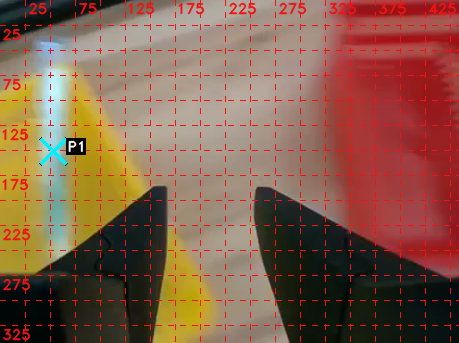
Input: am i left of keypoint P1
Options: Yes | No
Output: No
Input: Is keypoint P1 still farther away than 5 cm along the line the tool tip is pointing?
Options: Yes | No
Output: Yes
